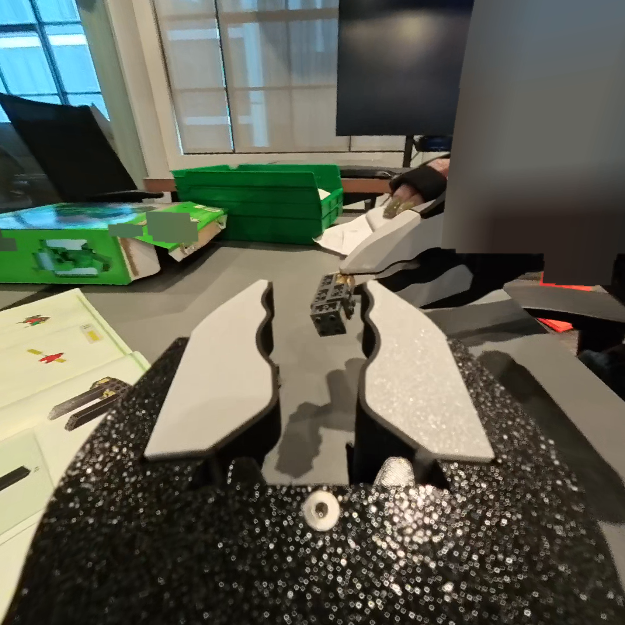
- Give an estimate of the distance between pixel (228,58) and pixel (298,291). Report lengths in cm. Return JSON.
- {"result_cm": 436}
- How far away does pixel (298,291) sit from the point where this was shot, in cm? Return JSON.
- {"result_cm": 39}
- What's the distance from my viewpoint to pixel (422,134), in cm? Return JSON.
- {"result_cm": 244}
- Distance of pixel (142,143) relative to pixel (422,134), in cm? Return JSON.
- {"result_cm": 321}
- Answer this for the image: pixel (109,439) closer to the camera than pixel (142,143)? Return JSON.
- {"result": true}
